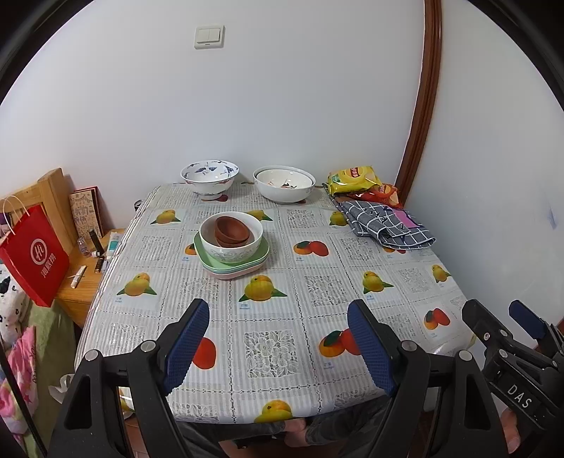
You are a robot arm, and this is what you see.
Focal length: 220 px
How far does the fruit-print table near <317, 275> lie from the point of view of this shot? Use inches.

17

Can you tell if the pale patterned bowl near <231, 253> is more than 20 inches away from the camera?

No

What distance separates the spot at pixel <298, 271> from the camera? Use inches.

17

Between the pale patterned bowl near <231, 253> and the fruit-print table near <317, 275>, how far is it? Use inches.

7

So how far away from us is the spot at pixel <357, 277> in this picture? Use inches.

18

